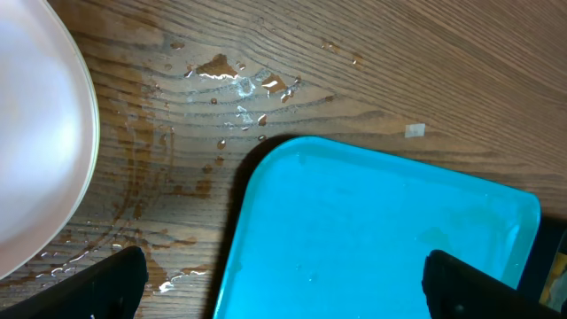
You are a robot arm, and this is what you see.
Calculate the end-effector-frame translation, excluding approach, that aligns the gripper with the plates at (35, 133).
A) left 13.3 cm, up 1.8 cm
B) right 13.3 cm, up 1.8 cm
A
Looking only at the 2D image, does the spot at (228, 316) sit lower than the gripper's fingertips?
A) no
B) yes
B
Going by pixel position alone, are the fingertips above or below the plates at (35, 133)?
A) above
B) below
B
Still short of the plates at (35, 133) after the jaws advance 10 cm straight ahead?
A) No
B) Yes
A
